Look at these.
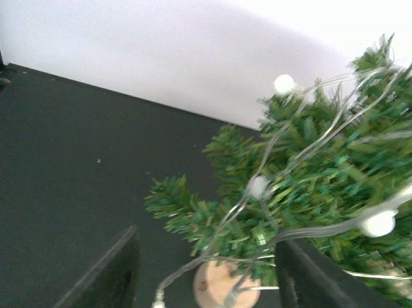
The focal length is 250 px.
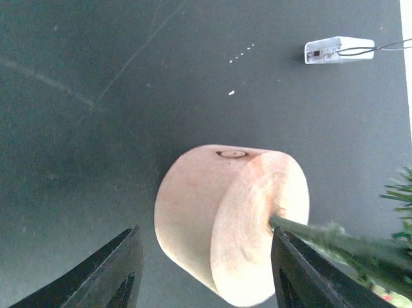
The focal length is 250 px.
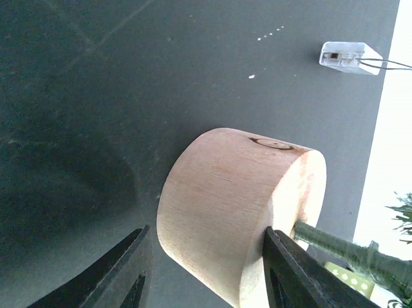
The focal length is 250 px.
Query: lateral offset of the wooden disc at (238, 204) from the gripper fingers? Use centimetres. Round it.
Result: 1 to the right
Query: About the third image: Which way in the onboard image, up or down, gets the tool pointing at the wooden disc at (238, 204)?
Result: up
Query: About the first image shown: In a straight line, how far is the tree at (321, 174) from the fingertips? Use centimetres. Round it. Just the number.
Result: 6
